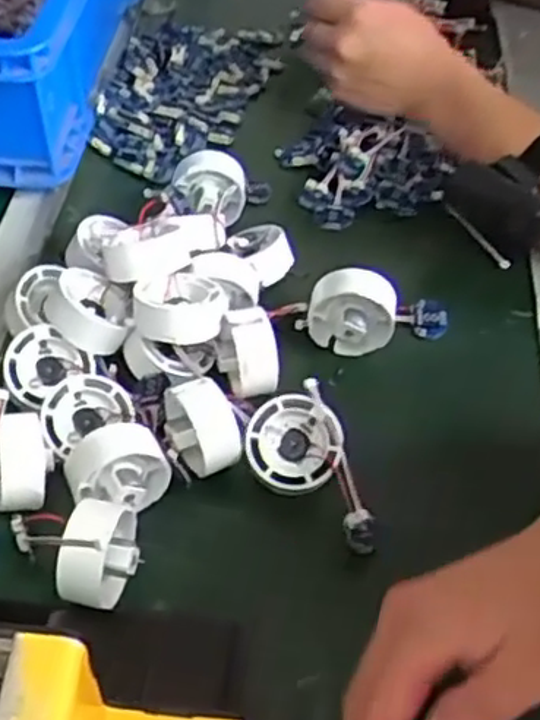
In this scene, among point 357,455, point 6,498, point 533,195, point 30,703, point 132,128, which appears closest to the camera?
point 30,703

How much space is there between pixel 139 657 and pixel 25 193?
38.9 centimetres

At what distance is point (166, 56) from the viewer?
0.79 m

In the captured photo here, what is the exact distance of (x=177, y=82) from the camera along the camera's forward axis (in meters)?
0.77

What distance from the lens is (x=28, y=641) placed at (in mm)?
273

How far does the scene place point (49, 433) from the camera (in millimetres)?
479

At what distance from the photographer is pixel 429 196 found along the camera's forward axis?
678mm

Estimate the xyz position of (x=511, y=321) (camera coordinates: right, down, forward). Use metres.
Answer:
(0.165, -0.026, 0.601)

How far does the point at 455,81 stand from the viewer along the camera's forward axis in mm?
656

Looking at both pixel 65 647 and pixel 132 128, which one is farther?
pixel 132 128

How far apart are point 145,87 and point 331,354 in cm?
33.5

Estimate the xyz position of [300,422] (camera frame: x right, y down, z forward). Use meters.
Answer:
(0.017, 0.036, 0.491)

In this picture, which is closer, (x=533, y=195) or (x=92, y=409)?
(x=92, y=409)

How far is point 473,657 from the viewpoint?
33.4 cm

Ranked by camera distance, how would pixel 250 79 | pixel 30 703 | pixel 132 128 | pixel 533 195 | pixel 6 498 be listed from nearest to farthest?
pixel 30 703 < pixel 6 498 < pixel 533 195 < pixel 132 128 < pixel 250 79

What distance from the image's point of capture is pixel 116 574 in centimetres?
42.3

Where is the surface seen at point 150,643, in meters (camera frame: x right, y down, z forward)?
(-0.063, 0.149, 0.432)

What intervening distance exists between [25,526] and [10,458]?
0.127ft

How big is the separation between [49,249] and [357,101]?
268mm

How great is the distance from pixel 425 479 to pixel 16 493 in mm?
240

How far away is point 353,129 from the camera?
71.7 cm

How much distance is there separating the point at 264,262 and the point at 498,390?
0.17m

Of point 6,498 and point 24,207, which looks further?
point 24,207
